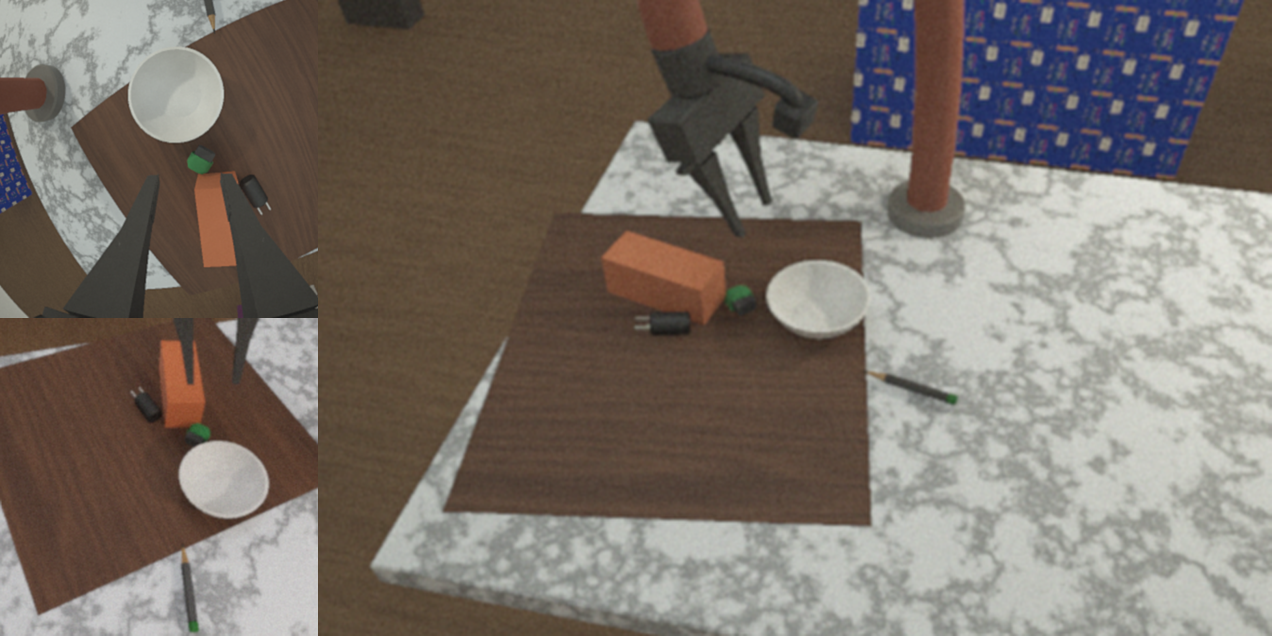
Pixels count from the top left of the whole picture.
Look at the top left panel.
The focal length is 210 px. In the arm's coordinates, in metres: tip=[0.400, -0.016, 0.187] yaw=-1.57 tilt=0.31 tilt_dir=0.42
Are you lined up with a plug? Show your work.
Plug: pixel (201, 159)
Where the gripper would land: (201, 141)
Gap right in the image ≈ 0.000 m
Gap up in the image ≈ -0.019 m
Image right, in the arm's axes = (cos(yaw), sin(yaw)) = (cos(-1.57), sin(-1.57)) = (0.001, -1.000)
Image up, in the arm's axes = (-sin(yaw), cos(yaw)) = (1.000, 0.001)
Move = gap right × image right + gap up × image up = 0.000 × (0.001, -1.000) + (-0.019) × (1.000, 0.001) = (-0.019, 0.000) m
Target = tip + move = (0.400, -0.016) + (-0.019, 0.000) = (0.381, -0.016) m
Length of the move = √((-0.019)² + 0.000²) = 0.019 m
Lined up (within 0.02 m)? 0.019 < 0.02, so yes
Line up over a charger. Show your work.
Charger: pixel (254, 192)
Where the gripper would land: (201, 141)
Gap right in the image ≈ 0.064 m
Gap up in the image ≈ -0.057 m
Image right, in the arm's axes = (cos(yaw), sin(yaw)) = (cos(-1.57), sin(-1.57)) = (0.001, -1.000)
Image up, in the arm's axes = (-sin(yaw), cos(yaw)) = (1.000, 0.001)
Move = gap right × image right + gap up × image up = 0.064 × (0.001, -1.000) + (-0.057) × (1.000, 0.001) = (-0.057, -0.064) m
Target = tip + move = (0.400, -0.016) + (-0.057, -0.064) = (0.343, -0.080) m
Length of the move = √((-0.057)² + (-0.064)²) = 0.086 m
Lined up before the move (within 0.02 m)? 0.086 ≥ 0.02, so no
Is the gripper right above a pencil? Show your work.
Pencil: pixel (208, 2)
Where the gripper would land: (201, 141)
Gap right in the image ≈ 0.012 m
Gap up in the image ≈ 0.171 m
Image right, in the arm's axes = (cos(yaw), sin(yaw)) = (cos(-1.57), sin(-1.57)) = (0.001, -1.000)
Image up, in the arm's axes = (-sin(yaw), cos(yaw)) = (1.000, 0.001)
Move = gap right × image right + gap up × image up = 0.012 × (0.001, -1.000) + 0.171 × (1.000, 0.001) = (0.171, -0.012) m
Target = tip + move = (0.400, -0.016) + (0.171, -0.012) = (0.571, -0.028) m
Length of the move = √(0.171² + (-0.012)²) = 0.171 m
Lined up (within 0.02 m)? 0.171 ≥ 0.02, so no
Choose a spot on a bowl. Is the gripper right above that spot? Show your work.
Bowl: pixel (176, 94)
Where the gripper would land: (201, 141)
Gap right in the image ≈ -0.030 m
Gap up in the image ≈ 0.057 m
Image right, in the arm's axes = (cos(yaw), sin(yaw)) = (cos(-1.57), sin(-1.57)) = (0.001, -1.000)
Image up, in the arm's axes = (-sin(yaw), cos(yaw)) = (1.000, 0.001)
Move = gap right × image right + gap up × image up = -0.030 × (0.001, -1.000) + 0.057 × (1.000, 0.001) = (0.057, 0.030) m
Target = tip + move = (0.400, -0.016) + (0.057, 0.030) = (0.457, 0.014) m
Length of the move = √(0.057² + 0.030²) = 0.064 m
Lined up (within 0.02 m)? 0.064 ≥ 0.02, so no
